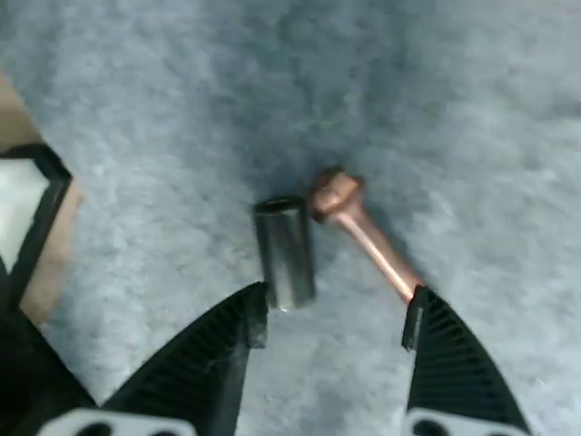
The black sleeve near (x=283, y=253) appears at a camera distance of 130 millimeters.
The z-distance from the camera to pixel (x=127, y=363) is 158 millimeters.
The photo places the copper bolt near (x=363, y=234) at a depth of 132 millimeters.
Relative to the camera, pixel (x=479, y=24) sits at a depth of 123 millimeters.
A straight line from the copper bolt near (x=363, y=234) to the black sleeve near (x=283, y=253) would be 27 millimeters long.
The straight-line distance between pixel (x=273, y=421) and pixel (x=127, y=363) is 62 millimeters.
